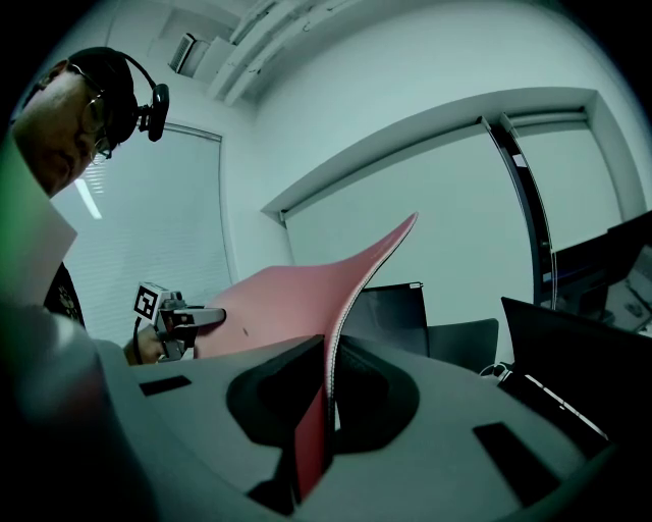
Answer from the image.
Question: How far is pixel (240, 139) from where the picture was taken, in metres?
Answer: Close to 0.915 metres.

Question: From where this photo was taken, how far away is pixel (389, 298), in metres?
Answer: 0.367 metres from the camera.

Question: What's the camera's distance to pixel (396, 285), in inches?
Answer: Approximately 13.9 inches.

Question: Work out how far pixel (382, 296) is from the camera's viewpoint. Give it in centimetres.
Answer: It's roughly 37.8 centimetres from the lens.

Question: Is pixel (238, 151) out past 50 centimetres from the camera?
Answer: Yes

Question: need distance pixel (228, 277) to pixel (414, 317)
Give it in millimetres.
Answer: Estimated: 866 millimetres.

